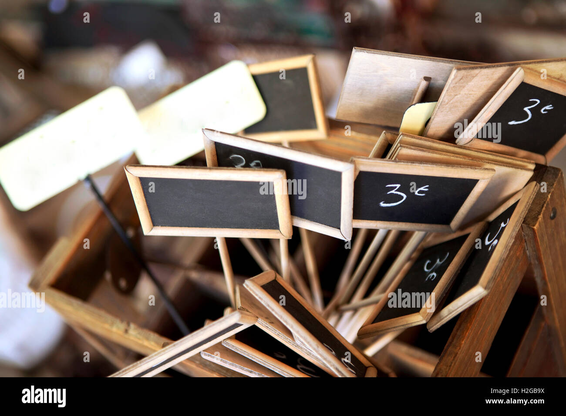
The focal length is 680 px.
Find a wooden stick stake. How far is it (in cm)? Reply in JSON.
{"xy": [311, 270], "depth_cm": 54.9}
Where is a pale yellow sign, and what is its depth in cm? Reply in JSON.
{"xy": [199, 112], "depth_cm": 49.4}
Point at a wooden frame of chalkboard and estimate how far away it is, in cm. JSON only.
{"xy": [226, 180], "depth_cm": 40.0}
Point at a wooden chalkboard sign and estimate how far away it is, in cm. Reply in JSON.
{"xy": [210, 201], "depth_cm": 41.2}
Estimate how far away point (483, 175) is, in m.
0.407
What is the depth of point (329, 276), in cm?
65.1
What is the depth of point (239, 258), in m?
0.664
